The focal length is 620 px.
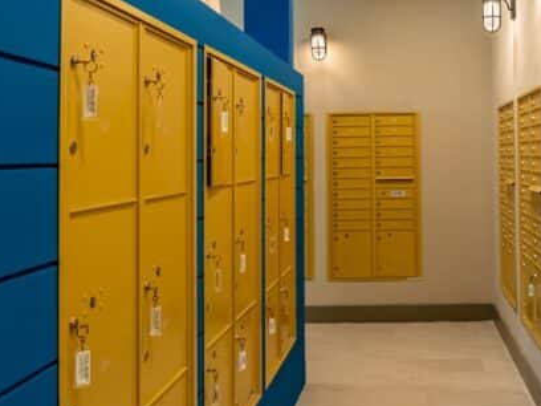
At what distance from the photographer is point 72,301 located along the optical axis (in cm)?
124

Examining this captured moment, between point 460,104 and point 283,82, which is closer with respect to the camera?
point 283,82

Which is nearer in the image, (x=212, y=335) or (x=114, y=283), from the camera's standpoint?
(x=114, y=283)

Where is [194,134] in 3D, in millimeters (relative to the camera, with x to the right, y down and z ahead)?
(-206, -204, 1918)

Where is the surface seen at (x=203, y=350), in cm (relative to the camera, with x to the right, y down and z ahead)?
(-18, 45, 203)

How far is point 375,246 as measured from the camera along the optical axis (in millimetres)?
5203

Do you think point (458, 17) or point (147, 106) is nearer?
point (147, 106)

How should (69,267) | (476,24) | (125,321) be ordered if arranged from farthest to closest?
1. (476,24)
2. (125,321)
3. (69,267)

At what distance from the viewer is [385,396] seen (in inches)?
142

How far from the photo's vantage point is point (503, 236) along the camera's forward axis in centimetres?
438

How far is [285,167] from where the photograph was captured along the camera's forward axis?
3.36 meters

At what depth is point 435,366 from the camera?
4.03 metres

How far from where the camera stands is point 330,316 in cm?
531

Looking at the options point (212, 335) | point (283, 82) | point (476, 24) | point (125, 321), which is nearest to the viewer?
point (125, 321)

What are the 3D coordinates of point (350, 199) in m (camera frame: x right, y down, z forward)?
(0.70, -0.03, 5.27)

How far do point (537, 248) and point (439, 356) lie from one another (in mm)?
1362

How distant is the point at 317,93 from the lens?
5.32 meters

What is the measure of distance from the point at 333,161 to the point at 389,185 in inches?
20.3

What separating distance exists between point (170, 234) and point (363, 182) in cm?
365

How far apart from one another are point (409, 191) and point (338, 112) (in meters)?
0.91

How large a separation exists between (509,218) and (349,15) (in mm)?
2255

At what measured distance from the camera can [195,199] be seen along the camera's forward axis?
6.40 feet

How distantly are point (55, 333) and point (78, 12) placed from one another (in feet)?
1.91
